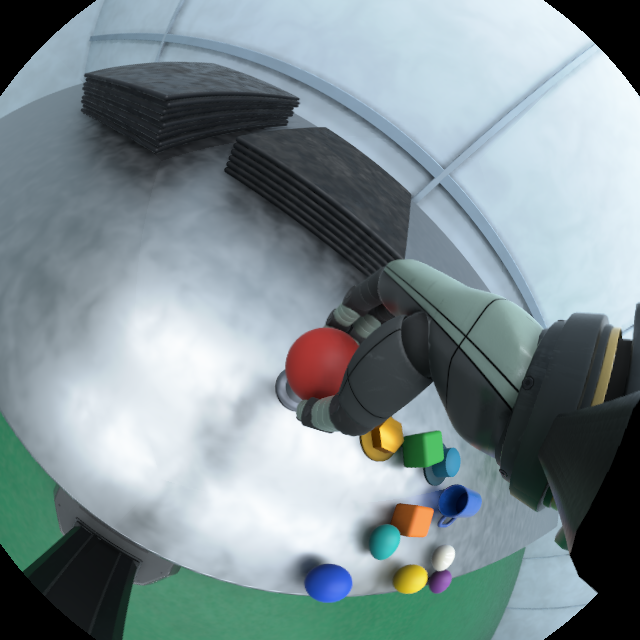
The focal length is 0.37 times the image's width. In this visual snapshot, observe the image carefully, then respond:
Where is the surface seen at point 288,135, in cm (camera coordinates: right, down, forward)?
(-8.8, -51.7, 51.4)

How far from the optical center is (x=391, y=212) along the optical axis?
58.8 centimetres

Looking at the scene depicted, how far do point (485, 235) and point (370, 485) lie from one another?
152.1cm

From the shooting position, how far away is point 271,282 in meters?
0.402

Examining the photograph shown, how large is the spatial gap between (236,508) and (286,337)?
26.6 centimetres

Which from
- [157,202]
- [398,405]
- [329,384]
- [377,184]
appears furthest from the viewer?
[377,184]

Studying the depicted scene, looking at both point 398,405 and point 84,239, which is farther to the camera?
point 84,239

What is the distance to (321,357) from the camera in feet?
0.545

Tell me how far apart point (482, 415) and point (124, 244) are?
45.2cm

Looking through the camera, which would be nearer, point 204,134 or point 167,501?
point 167,501

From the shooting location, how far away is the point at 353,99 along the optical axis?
0.891 metres

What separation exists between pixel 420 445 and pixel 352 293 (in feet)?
1.102

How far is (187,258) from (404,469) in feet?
1.788

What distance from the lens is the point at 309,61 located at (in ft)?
2.528

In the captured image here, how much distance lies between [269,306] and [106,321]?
258 millimetres

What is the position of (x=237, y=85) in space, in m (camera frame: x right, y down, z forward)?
(-0.269, -0.765, 0.458)

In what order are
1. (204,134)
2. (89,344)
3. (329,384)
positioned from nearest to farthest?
1. (329,384)
2. (89,344)
3. (204,134)

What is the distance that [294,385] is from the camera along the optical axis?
0.576 feet

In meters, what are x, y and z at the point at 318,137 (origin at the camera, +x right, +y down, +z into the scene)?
(-0.005, -0.615, 0.627)

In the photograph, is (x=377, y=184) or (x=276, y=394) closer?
(x=276, y=394)

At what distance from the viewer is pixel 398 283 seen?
0.383 feet

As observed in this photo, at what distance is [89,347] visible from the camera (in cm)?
19.8

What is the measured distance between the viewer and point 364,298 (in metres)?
0.175
